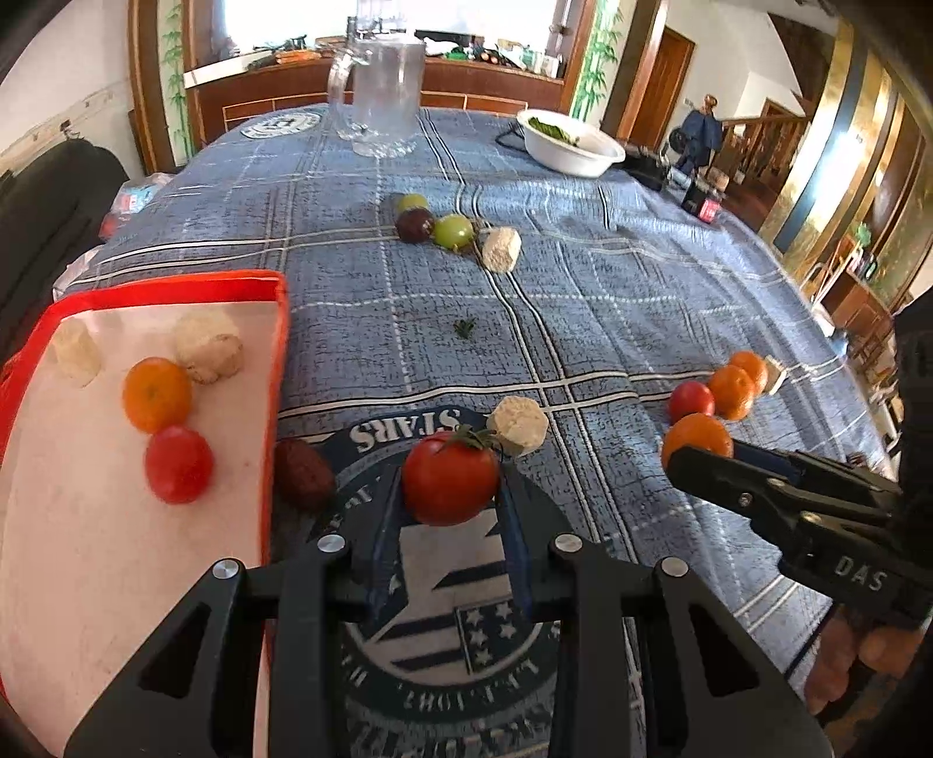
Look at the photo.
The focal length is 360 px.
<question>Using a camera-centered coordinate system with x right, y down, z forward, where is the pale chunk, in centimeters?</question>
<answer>(3.0, 1.8, 15.1)</answer>
